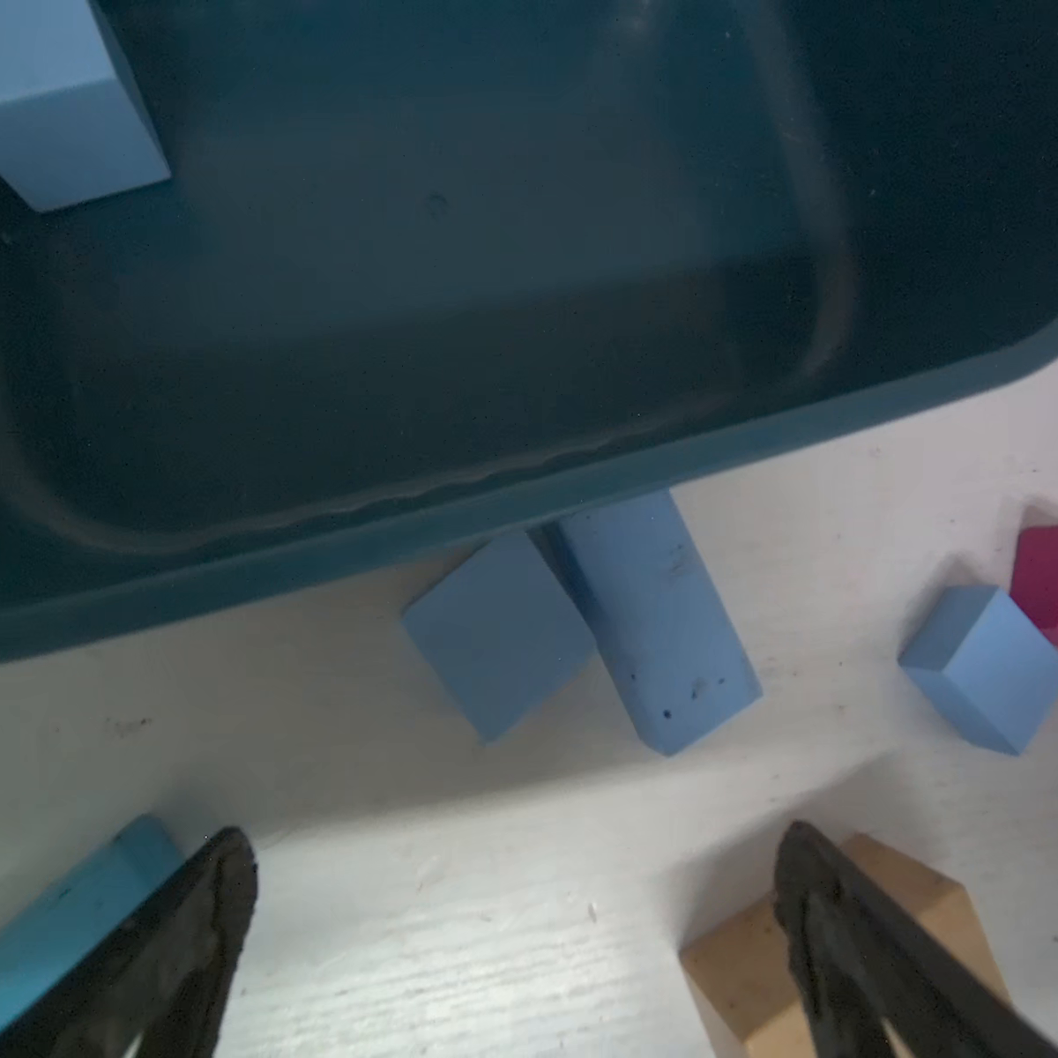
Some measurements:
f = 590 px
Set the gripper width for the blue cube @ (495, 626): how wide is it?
0.029 m
